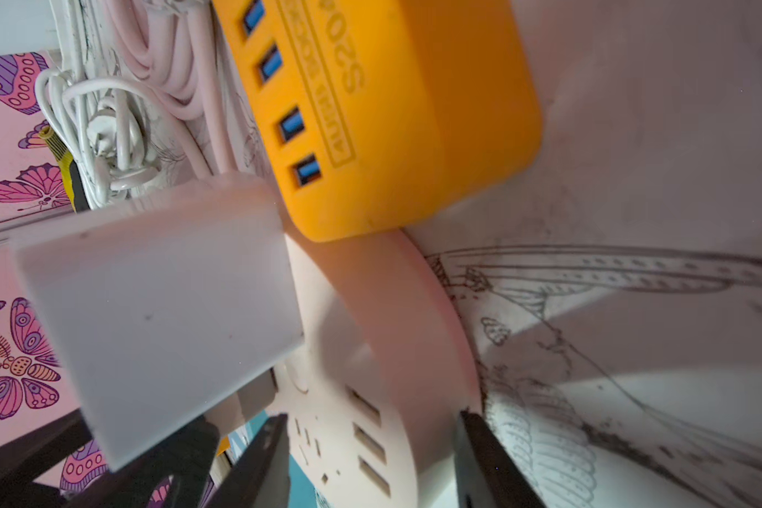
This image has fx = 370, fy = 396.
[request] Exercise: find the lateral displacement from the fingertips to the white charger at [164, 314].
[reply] 4.3cm left
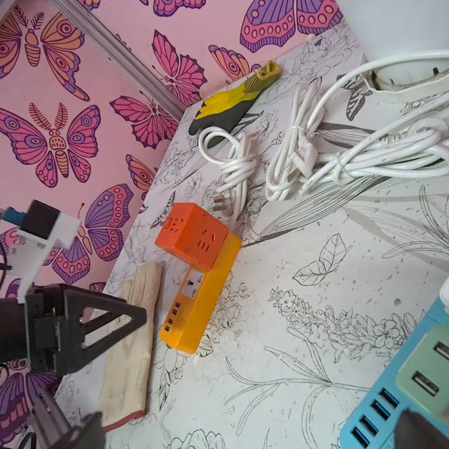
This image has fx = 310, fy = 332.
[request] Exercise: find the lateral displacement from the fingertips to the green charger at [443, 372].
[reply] 9.5cm right
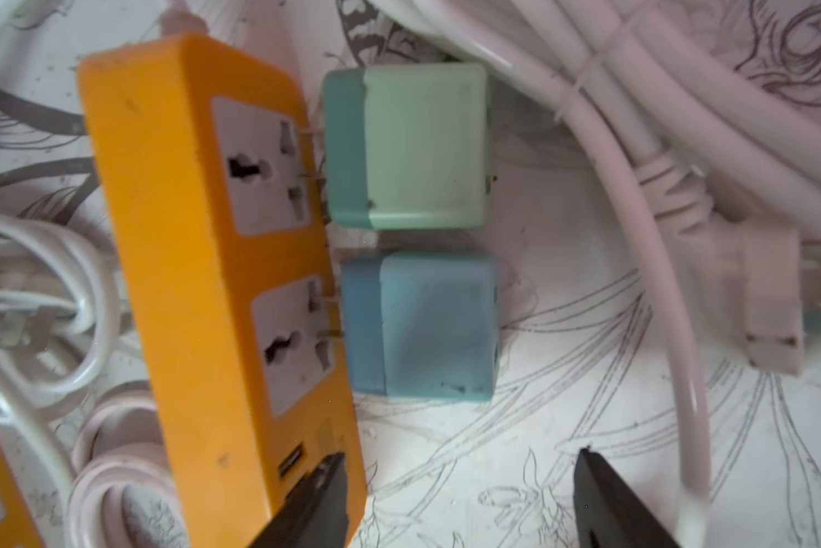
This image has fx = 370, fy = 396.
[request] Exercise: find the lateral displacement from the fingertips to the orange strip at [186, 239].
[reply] 6.8cm left
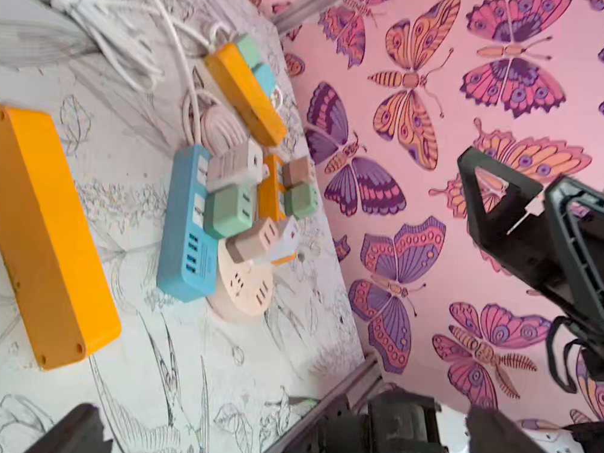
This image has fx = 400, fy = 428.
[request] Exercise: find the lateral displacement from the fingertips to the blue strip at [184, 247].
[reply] 9.8cm left
